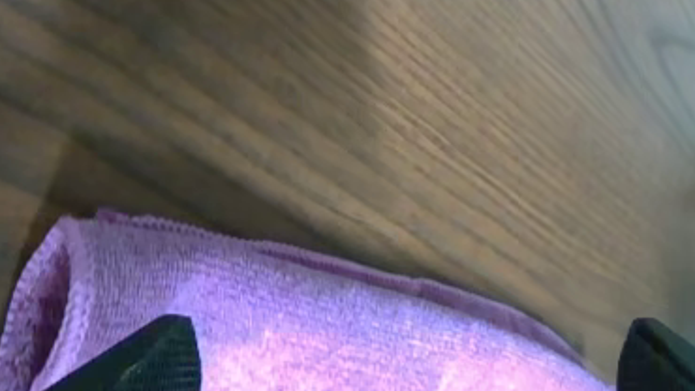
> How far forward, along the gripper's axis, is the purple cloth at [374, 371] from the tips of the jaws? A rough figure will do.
8 centimetres.
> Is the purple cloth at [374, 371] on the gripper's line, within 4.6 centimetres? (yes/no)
No.
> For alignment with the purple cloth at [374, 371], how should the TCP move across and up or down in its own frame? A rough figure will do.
Left by 1 centimetre / down by 9 centimetres.
